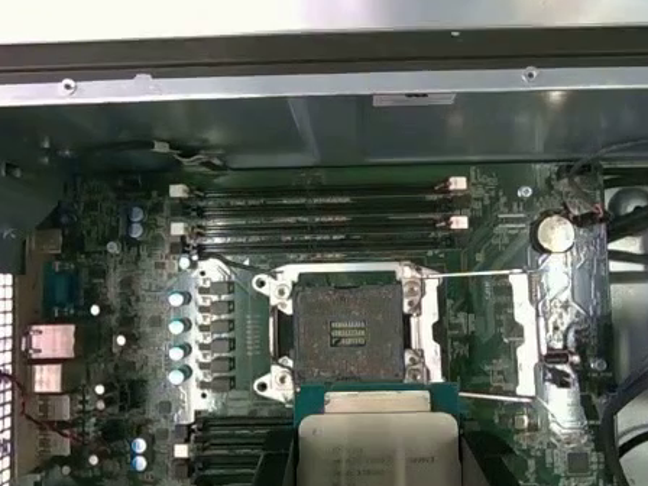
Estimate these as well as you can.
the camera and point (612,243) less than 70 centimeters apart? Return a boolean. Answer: True
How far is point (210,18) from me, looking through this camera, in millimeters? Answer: 350 millimeters
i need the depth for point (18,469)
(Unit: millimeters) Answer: 284 millimeters
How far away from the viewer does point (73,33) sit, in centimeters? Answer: 34.8 centimeters
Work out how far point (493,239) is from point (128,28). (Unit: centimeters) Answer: 25.0 centimeters
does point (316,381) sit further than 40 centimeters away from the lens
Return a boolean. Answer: False
